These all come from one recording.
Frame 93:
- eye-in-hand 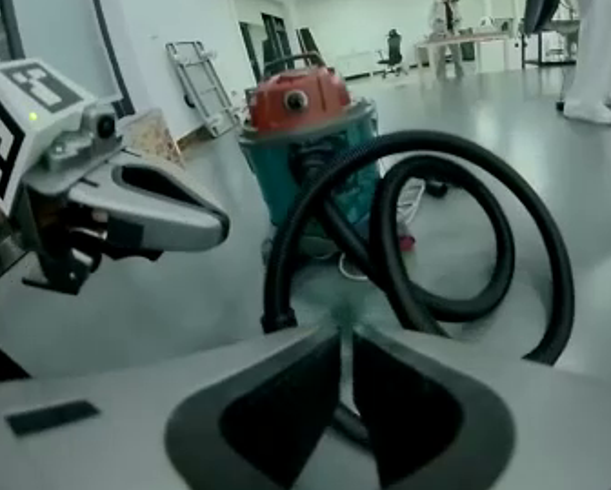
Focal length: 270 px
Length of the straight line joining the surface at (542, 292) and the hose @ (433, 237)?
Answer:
29 cm
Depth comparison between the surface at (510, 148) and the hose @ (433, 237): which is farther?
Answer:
the surface at (510, 148)
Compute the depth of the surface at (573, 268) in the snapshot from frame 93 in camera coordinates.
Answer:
42 cm
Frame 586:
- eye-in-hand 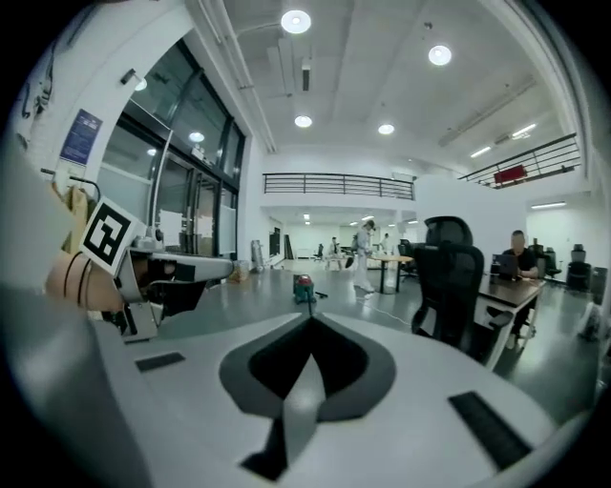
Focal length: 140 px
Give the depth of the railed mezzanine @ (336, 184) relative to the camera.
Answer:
543 cm
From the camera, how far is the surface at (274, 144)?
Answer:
494 cm
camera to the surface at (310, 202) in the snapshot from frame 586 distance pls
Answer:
528 cm
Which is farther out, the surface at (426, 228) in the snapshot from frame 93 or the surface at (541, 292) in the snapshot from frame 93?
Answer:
the surface at (426, 228) in the snapshot from frame 93
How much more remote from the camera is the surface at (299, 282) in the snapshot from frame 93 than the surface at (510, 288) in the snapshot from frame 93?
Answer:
20 cm
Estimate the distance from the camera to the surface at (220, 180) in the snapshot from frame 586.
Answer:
303 cm
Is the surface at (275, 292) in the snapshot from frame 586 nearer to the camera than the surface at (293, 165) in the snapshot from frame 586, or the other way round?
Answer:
the surface at (275, 292) in the snapshot from frame 586
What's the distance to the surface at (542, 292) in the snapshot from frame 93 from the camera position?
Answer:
42 cm
